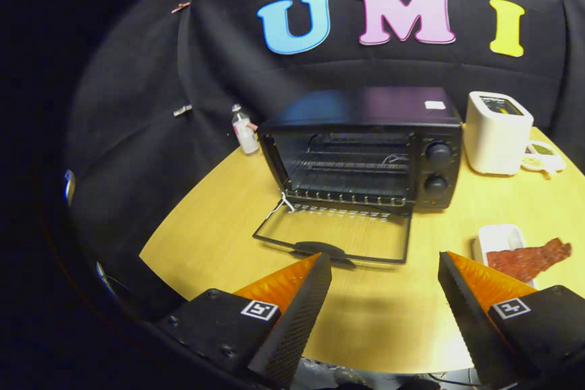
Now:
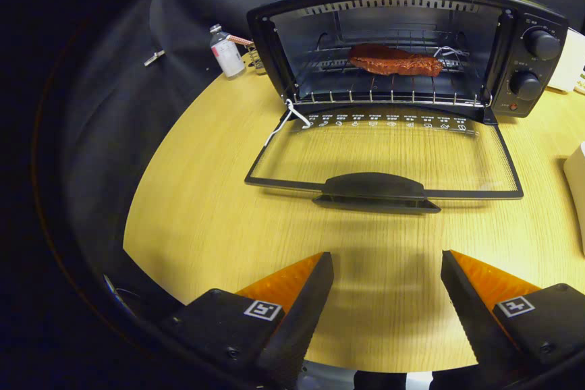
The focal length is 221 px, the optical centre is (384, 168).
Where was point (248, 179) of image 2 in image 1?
[254, 236]
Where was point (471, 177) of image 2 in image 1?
[390, 251]
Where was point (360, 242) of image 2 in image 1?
hidden
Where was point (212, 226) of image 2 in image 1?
[224, 260]
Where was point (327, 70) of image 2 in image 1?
[313, 168]
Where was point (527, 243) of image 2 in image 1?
[421, 297]
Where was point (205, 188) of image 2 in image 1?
[223, 236]
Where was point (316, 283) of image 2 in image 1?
on the gripper
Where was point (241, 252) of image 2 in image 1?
[241, 278]
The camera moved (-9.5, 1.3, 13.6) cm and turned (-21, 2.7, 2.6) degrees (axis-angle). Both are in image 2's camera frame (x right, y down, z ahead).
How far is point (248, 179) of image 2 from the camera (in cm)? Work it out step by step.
In image 1: (254, 236)
Lens distortion: too large to triangulate
Depth by eye ≈ 20.7 cm
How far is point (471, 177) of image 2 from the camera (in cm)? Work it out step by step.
In image 1: (390, 251)
Lens distortion: too large to triangulate
Depth by eye ≈ 22.2 cm
